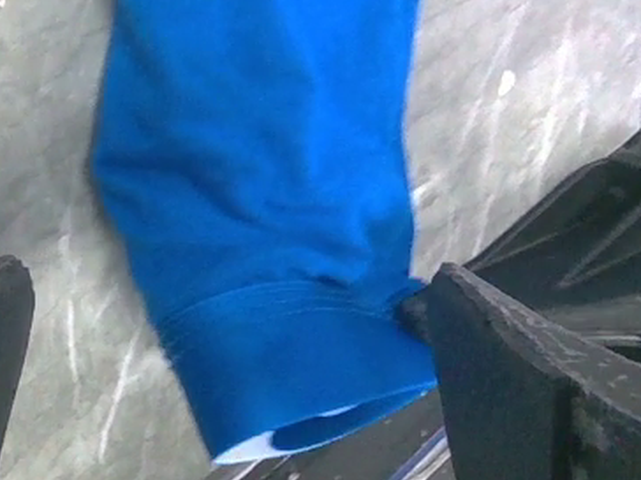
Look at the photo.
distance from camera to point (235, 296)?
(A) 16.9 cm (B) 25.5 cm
A
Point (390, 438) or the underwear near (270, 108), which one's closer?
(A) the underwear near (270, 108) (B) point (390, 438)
A
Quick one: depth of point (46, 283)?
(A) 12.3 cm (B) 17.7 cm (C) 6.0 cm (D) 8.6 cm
B
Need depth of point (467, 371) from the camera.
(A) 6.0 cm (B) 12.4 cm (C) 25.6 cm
B
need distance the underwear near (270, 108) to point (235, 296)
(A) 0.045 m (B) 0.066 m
A
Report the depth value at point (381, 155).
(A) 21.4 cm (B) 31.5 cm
A
